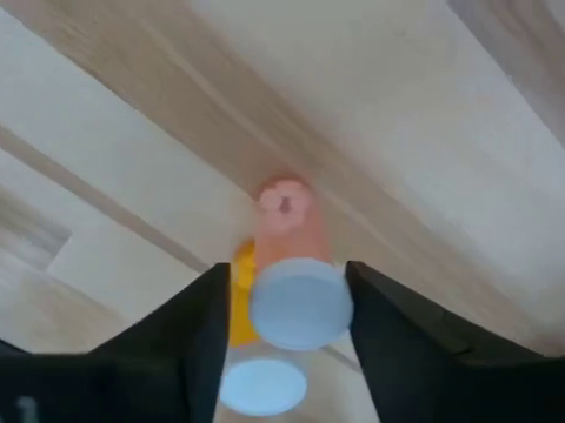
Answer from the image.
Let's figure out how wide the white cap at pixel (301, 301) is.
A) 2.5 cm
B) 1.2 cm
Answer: A
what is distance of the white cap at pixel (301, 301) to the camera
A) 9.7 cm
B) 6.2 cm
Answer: A
